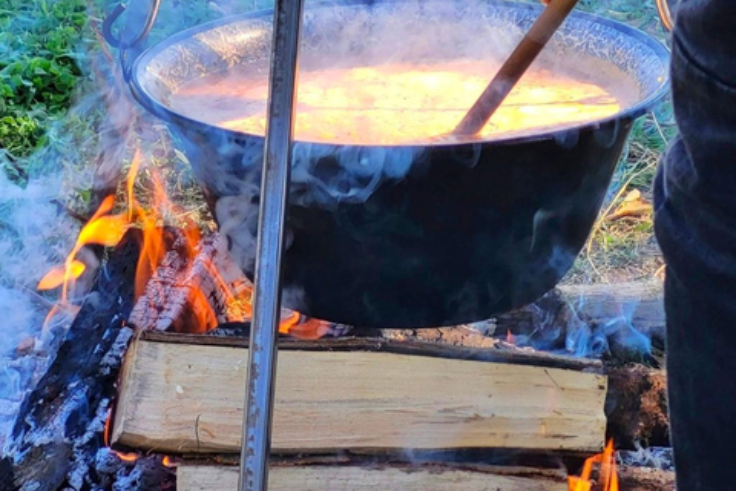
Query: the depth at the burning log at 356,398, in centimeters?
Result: Maybe 97.2 cm.
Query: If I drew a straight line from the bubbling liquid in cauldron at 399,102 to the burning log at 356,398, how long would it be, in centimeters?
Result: Around 22.3 cm, point to point.
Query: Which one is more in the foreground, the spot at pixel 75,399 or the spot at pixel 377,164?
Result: The spot at pixel 377,164 is the nearer one.
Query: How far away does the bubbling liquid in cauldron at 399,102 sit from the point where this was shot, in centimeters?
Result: It's about 98.5 cm away.
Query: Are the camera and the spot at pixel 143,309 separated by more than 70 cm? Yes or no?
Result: Yes
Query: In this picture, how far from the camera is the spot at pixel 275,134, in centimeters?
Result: Roughly 76.2 cm.
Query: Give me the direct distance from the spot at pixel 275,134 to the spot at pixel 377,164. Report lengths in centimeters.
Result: Roughly 9.4 cm.
